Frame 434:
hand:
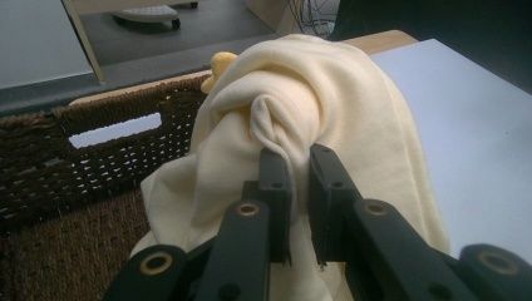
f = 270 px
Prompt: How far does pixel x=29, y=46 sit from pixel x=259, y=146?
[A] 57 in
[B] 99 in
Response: A

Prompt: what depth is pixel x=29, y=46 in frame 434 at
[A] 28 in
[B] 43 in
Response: B

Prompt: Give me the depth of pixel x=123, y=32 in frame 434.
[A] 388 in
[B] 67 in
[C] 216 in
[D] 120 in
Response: B

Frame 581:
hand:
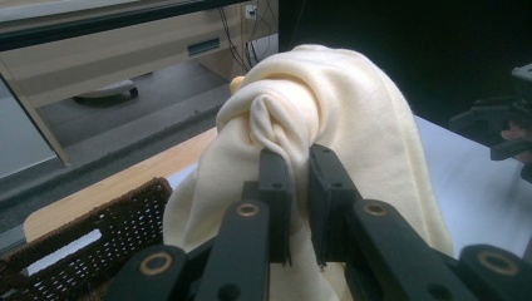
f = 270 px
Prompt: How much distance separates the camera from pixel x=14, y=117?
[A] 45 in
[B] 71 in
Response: A

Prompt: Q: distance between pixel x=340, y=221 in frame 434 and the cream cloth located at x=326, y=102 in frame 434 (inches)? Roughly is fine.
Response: 2 in

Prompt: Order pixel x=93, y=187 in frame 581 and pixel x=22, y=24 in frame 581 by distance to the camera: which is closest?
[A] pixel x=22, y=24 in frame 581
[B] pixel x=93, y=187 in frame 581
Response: B

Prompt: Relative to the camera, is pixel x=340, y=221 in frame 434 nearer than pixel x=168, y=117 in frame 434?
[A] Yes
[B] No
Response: A

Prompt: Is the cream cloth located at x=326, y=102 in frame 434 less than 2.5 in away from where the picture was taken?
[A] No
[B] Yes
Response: A

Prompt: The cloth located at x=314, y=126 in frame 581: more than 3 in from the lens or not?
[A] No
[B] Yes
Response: B

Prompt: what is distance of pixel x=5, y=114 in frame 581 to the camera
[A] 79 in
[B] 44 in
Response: B

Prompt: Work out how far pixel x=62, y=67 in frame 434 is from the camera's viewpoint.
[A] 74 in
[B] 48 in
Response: B

